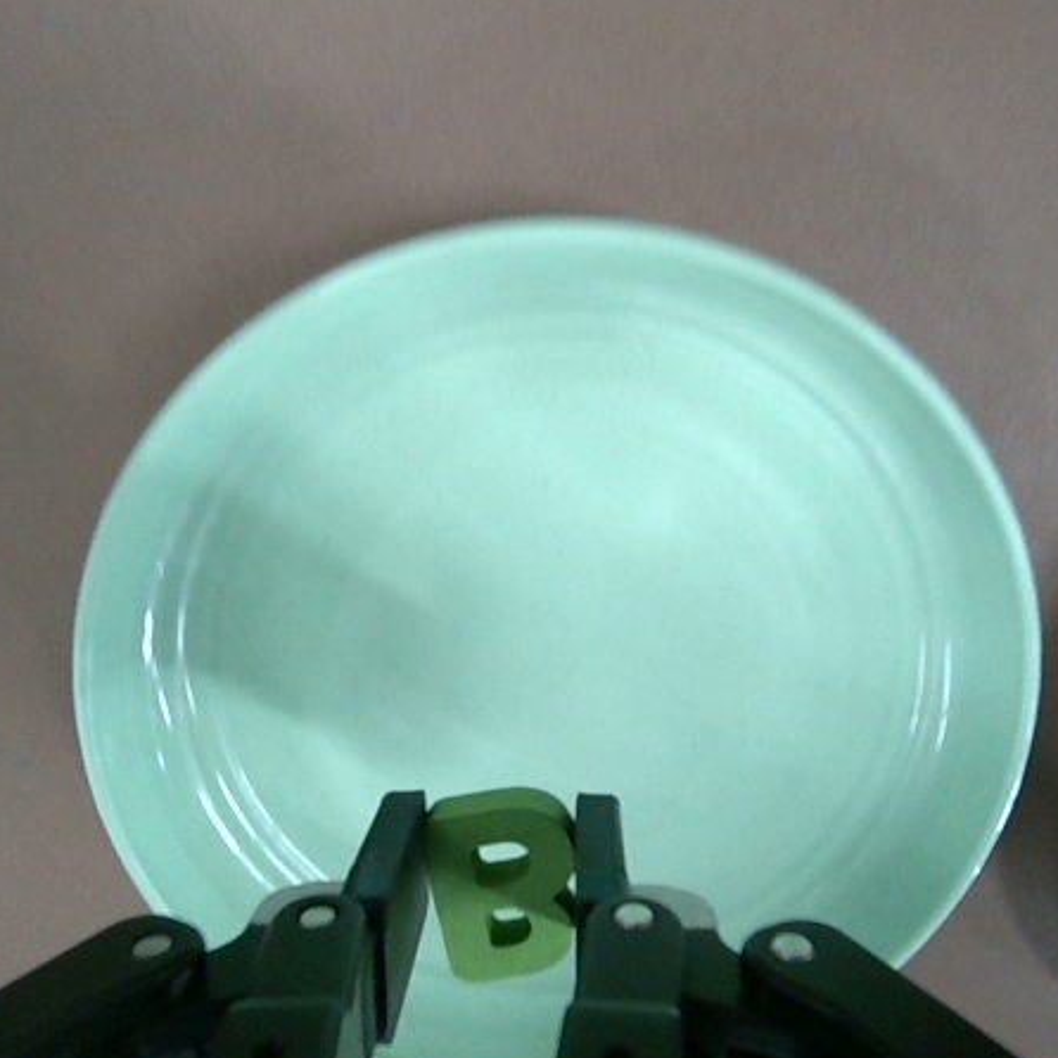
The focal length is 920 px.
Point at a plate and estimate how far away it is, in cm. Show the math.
Location: (551, 504)
Opposite edges: (85, 570), (1034, 600)
Size in pixels = sqrt((1034 - 85)^2 + (600 - 570)^2) = 949 px
True size ≈ 18.5 cm
Depth = focal length * true size / size in pixels = 920 * 18.5 / 949 = 17.9 cm
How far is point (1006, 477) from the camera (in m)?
0.204
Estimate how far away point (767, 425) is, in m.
0.192
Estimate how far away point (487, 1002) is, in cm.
22.8
